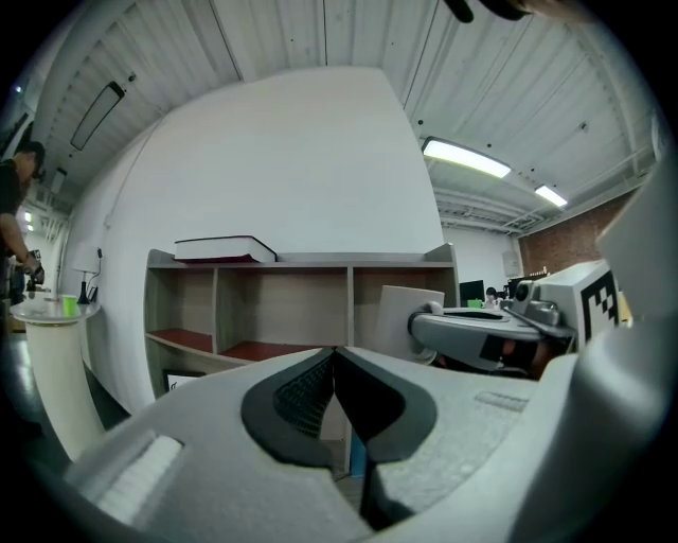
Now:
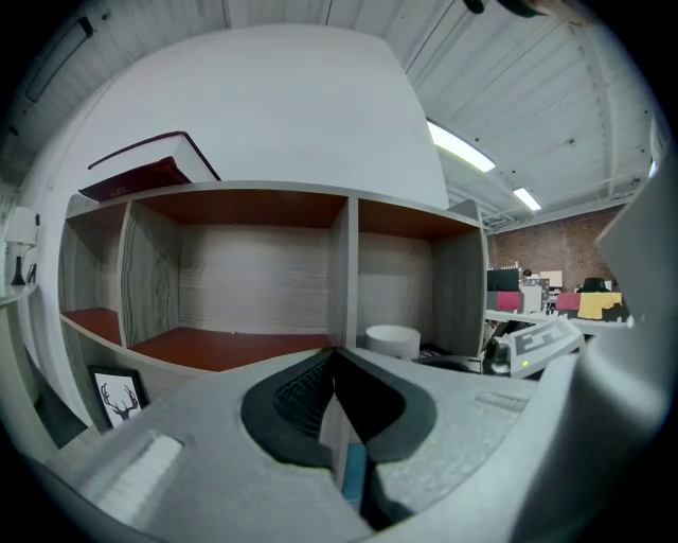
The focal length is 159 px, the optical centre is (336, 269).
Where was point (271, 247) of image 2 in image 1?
[306, 289]
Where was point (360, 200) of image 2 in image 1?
[354, 268]
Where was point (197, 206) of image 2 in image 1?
[261, 270]
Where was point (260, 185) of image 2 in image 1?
[299, 264]
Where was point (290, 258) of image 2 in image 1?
[319, 295]
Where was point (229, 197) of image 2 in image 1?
[281, 268]
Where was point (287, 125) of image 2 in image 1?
[309, 195]
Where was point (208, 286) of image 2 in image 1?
[266, 314]
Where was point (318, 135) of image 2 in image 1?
[332, 201]
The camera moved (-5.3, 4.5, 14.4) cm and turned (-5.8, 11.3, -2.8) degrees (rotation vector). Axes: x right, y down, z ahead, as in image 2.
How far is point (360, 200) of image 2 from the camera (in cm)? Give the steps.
In image 1: (354, 268)
Lens distortion: small
Without the rotation = (354, 268) rotated by (5.8, -11.3, 2.8) degrees = (323, 252)
Shift in y = 252 − 200 = 52 px
Pixels from centre = 252 − 269 = -17 px
Depth = (focal length × move down − pixels from centre × move ahead) / shift = (159 × 4.5 − (-17) × 14.4) / 52 = (715.5 − (-244.8)) / 52 = 960.3 / 52 = 18.5 cm
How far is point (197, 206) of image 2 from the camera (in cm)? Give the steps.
In image 1: (261, 270)
Lens distortion: too large to triangulate
Depth by eye ≈ 17.2 cm
